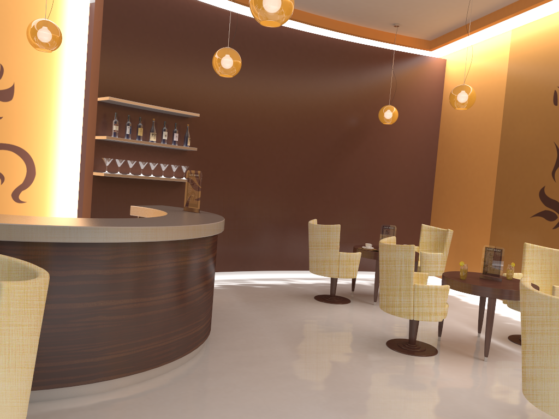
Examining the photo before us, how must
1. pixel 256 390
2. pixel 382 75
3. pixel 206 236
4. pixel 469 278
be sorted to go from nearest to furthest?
1. pixel 256 390
2. pixel 206 236
3. pixel 469 278
4. pixel 382 75

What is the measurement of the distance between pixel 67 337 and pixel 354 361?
2.30 meters

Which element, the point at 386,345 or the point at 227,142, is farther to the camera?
the point at 227,142

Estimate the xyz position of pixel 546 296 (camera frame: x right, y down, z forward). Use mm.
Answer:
(1405, 459, 2550)

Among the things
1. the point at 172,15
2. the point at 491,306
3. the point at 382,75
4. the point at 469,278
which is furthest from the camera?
the point at 382,75

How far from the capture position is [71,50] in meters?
6.12

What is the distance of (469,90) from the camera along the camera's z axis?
5552mm

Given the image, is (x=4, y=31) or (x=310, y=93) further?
(x=310, y=93)

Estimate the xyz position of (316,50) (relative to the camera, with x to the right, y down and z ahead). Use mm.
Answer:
(571, -2465, 7499)

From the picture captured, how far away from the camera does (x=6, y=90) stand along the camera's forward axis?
5511 mm

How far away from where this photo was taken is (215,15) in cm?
664

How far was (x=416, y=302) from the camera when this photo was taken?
13.9 ft

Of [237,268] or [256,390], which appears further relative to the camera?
[237,268]

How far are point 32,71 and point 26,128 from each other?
2.24 ft

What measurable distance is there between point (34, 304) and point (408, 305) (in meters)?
3.20

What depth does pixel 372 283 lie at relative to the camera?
25.1ft

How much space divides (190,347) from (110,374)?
72 centimetres

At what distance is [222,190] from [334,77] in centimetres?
258

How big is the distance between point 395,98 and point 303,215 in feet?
8.26

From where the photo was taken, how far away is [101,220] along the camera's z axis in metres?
3.32

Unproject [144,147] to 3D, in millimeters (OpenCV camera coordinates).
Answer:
(-1715, -794, 6146)

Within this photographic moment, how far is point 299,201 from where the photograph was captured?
759 centimetres

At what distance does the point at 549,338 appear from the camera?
2.54m
